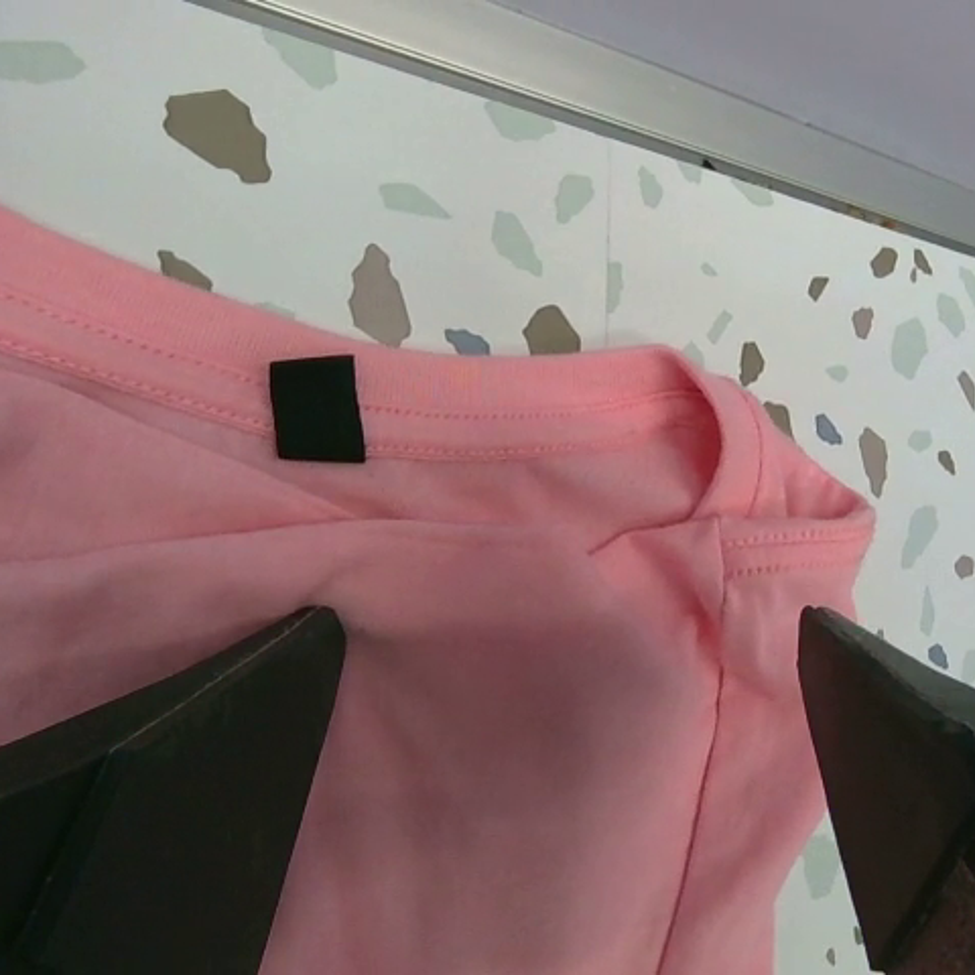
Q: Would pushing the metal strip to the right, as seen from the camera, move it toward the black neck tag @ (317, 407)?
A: no
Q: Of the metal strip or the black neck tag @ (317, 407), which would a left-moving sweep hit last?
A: the black neck tag
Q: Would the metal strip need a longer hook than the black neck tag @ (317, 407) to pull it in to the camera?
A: yes
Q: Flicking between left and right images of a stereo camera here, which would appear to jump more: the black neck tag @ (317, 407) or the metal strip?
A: the black neck tag
